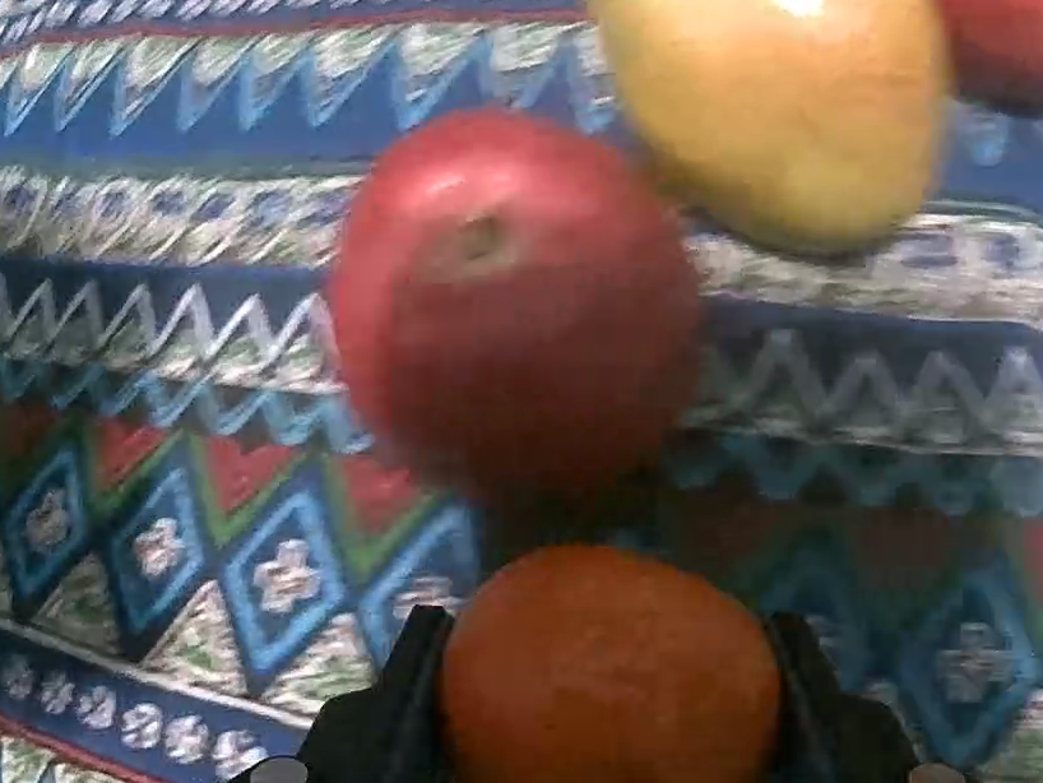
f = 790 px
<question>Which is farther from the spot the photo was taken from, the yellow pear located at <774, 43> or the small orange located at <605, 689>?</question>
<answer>The farther one is the yellow pear.</answer>
